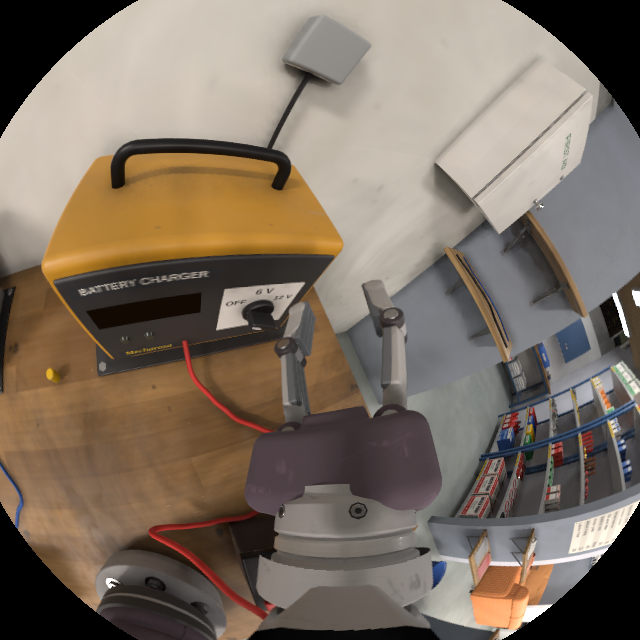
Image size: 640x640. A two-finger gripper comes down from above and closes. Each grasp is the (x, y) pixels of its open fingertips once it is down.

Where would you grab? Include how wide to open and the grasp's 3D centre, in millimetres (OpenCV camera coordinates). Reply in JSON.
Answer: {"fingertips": [[52, 389], [59, 364]], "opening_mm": 37, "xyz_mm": [-356, 77, 134]}

